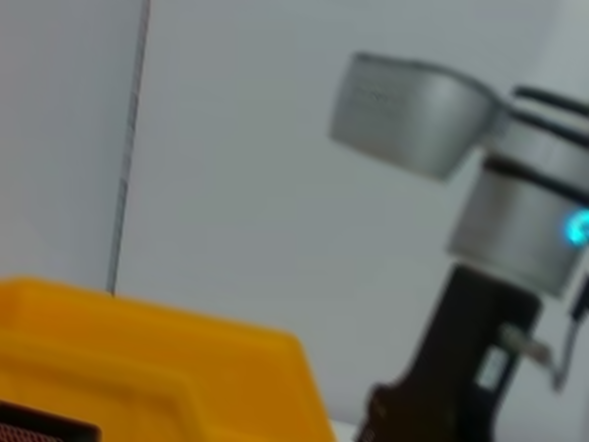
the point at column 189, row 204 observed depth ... 93.8 centimeters
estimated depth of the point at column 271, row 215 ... 92.0 centimeters
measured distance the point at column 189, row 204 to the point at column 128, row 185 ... 5.7 centimeters
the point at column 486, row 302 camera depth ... 49.4 centimeters
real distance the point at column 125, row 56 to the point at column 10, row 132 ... 17.3 centimeters
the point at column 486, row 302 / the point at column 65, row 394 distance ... 19.2 centimeters
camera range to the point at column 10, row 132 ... 77.4 centimeters
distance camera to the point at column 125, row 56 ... 91.9 centimeters
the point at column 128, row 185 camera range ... 95.1 centimeters
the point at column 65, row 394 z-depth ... 50.8 centimeters
